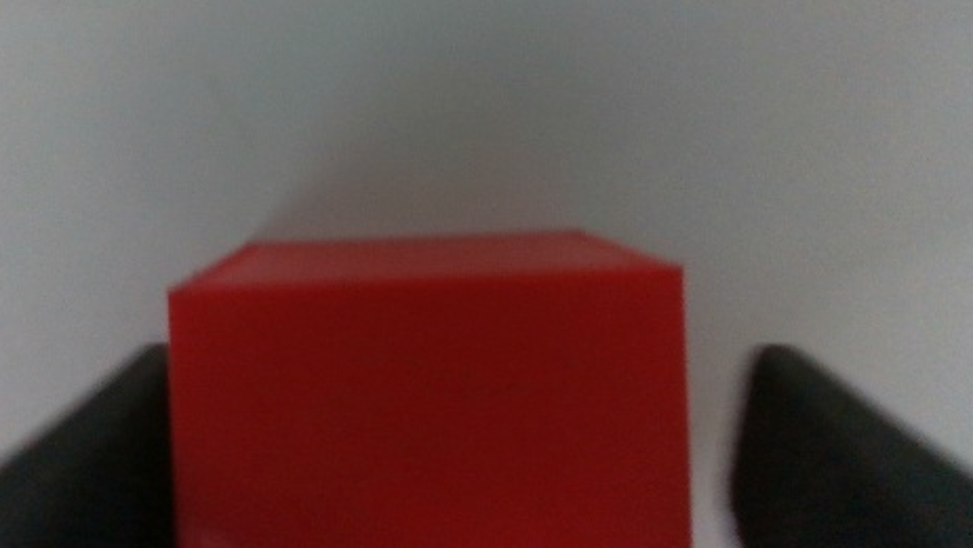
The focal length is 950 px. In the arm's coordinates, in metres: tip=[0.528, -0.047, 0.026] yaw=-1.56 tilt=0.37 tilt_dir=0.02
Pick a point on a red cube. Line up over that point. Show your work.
Red cube: pixel (432, 382)
Spot straight below the gripper: (464, 420)
Error right in the image ≈ -0.005 m
Error up in the image ≈ 0.008 m
Image right, in the arm's axes = (cos(yaw), sin(yaw)) = (cos(-1.56), sin(-1.56)) = (0.011, -1.000)
Image up, in the arm's axes = (-sin(yaw), cos(yaw)) = (1.000, 0.011)
Move = error right * image right + error up * image up = -0.005 * (0.011, -1.000) + 0.008 * (1.000, 0.011) = (0.008, 0.005) m
Goal = tip + move = (0.528, -0.047) + (0.008, 0.005) = (0.536, -0.042) m
Length of the move = sqrt(0.008^2 + 0.005^2) = 0.009 m
Lined up before the move (within 0.02 m)? 0.009 < 0.02, so yes
